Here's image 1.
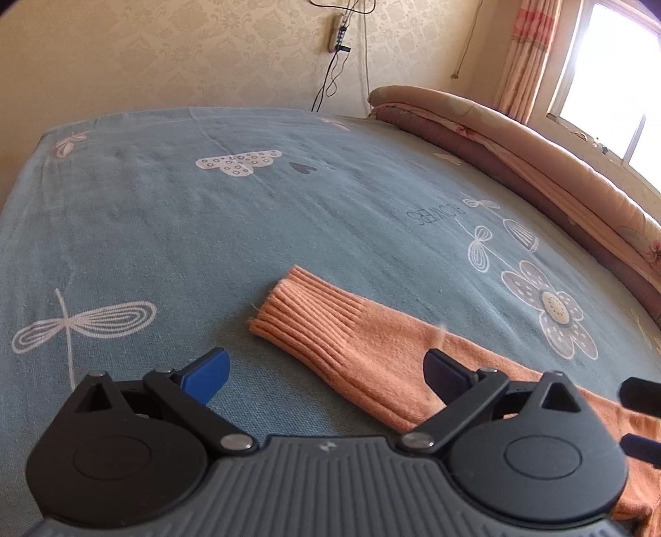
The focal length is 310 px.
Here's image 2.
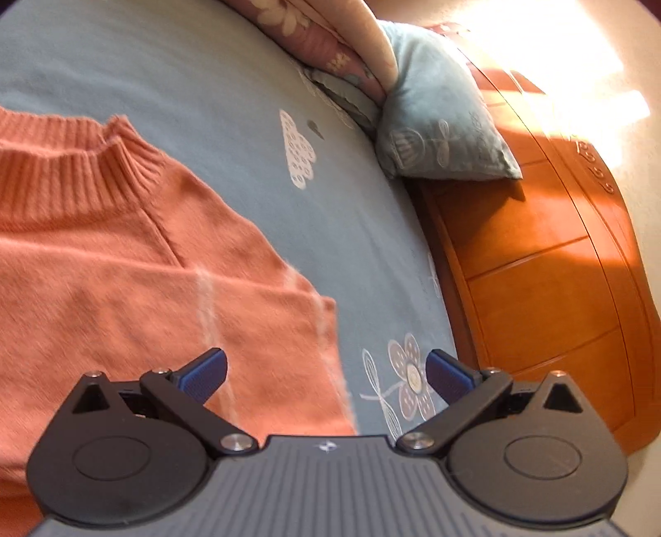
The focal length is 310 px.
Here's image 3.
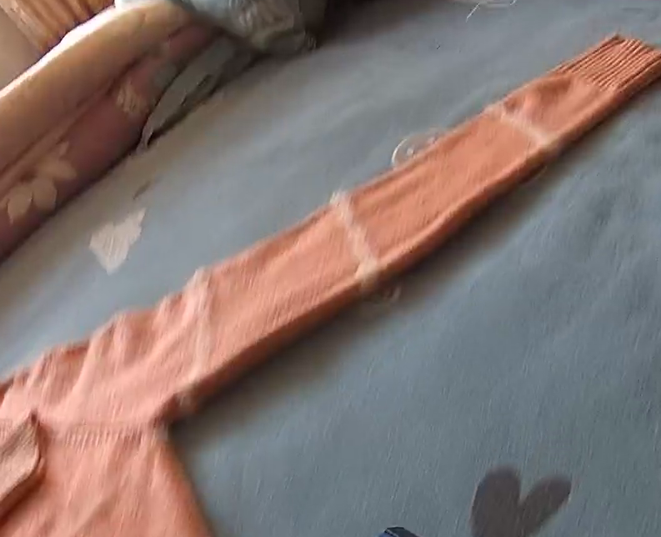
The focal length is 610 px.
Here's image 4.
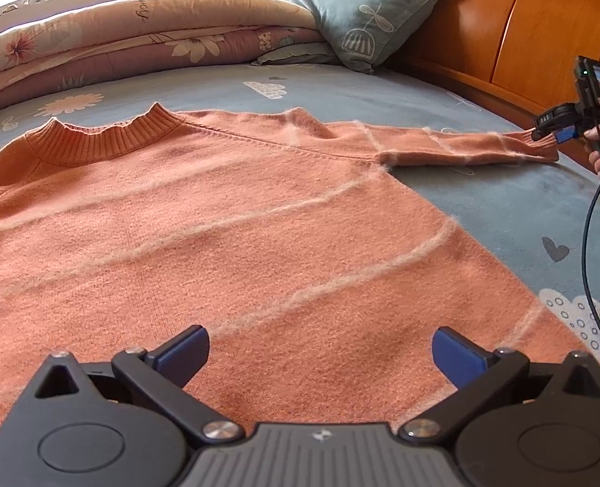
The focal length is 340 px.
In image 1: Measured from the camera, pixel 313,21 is 1029 mm away.
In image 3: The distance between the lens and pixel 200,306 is 388 mm.
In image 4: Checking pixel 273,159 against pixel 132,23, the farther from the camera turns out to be pixel 132,23.
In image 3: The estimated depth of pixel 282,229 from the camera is 419 mm.
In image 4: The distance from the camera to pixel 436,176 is 359 mm.
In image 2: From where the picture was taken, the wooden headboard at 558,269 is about 613 mm away.
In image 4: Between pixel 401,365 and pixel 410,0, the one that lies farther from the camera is pixel 410,0.
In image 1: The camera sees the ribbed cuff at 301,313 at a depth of 193 mm.
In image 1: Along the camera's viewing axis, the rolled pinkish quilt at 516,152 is 685 mm out.
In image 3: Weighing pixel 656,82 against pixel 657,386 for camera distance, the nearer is pixel 657,386.
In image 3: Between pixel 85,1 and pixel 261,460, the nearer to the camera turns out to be pixel 261,460.
